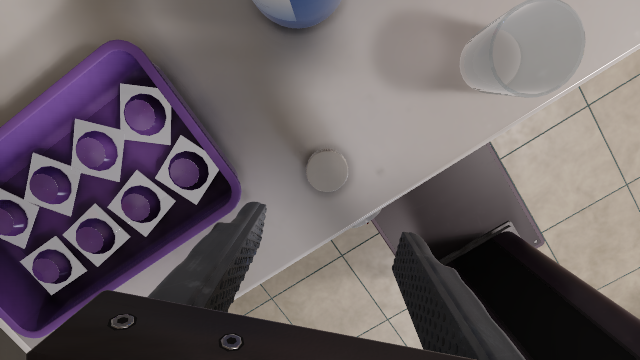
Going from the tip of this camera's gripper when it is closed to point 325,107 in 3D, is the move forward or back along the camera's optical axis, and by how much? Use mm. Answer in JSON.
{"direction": "forward", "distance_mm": 114}

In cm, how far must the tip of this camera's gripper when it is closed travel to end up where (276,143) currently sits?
14.6

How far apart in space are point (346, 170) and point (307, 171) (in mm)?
35

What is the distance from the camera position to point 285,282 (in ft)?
4.194

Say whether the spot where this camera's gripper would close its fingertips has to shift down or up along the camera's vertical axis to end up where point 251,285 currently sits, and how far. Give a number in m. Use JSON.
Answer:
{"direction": "down", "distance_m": 0.076}

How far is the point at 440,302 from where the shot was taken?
0.117 metres

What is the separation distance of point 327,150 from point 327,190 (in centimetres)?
3.6

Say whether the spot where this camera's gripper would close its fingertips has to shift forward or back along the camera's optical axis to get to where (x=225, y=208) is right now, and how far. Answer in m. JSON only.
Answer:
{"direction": "forward", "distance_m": 0.090}

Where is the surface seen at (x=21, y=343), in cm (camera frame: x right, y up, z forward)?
(-31.3, -17.2, 34.7)

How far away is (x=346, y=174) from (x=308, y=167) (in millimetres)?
34

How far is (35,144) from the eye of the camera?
0.980ft

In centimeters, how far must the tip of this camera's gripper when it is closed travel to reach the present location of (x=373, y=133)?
14.7

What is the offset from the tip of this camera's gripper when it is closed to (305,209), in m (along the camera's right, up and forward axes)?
(-0.020, 0.003, 0.136)

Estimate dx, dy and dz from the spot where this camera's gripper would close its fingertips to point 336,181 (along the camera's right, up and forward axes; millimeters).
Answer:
(9, 31, 113)

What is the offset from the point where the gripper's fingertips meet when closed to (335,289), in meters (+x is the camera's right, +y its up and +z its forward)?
(0.054, -0.393, 1.099)

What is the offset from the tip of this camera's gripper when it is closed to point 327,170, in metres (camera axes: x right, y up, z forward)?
(0.001, 0.040, 0.111)

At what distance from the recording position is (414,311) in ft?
0.463

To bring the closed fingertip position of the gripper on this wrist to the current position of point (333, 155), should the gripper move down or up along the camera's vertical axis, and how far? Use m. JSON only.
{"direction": "up", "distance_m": 0.053}

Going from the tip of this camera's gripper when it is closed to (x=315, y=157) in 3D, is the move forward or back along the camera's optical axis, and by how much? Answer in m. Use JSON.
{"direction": "forward", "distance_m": 0.109}

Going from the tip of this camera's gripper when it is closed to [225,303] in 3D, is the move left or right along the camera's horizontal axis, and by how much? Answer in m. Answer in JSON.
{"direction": "left", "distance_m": 0.038}
